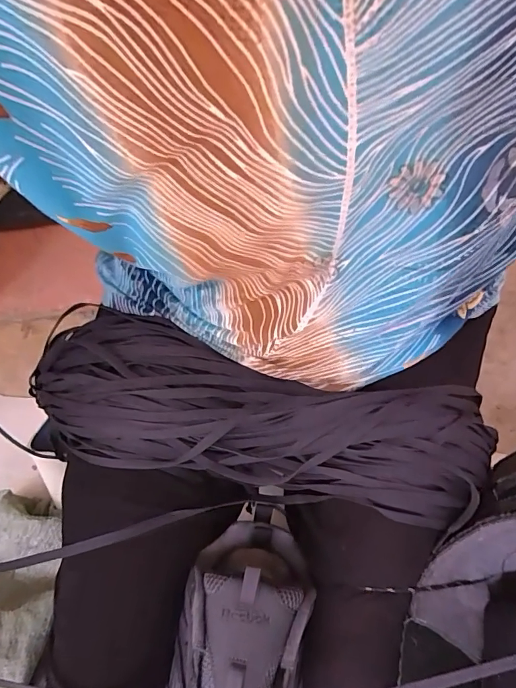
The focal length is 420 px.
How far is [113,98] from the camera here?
0.196 meters

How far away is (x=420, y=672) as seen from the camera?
243 mm

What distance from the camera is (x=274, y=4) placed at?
16.7 centimetres

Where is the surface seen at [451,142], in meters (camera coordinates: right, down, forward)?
(0.089, -0.087, 0.212)

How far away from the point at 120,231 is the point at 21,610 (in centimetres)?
43.2

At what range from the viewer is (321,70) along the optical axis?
0.184m

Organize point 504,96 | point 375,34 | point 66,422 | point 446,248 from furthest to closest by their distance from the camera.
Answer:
point 66,422 → point 446,248 → point 504,96 → point 375,34

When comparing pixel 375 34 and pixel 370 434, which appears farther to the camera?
pixel 370 434

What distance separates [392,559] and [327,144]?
27.1 centimetres

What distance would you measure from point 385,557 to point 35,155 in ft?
1.074

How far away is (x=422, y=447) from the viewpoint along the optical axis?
0.970 feet

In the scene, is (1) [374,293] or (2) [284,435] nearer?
(1) [374,293]

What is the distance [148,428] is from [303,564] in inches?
6.89

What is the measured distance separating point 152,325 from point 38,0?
7.75 inches

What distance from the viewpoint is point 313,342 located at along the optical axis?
1.009 feet

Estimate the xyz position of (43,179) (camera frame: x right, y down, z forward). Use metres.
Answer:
(-0.108, -0.079, 0.238)

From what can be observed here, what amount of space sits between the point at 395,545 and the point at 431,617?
2.13 inches

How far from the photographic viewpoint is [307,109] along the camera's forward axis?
0.645 feet

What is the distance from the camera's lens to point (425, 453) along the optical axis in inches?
11.54

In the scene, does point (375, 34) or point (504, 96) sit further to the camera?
point (504, 96)

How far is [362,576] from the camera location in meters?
0.286

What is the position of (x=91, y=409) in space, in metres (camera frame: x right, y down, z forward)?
(-0.127, 0.054, 0.323)

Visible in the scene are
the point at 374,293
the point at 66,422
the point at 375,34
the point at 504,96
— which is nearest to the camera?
the point at 375,34
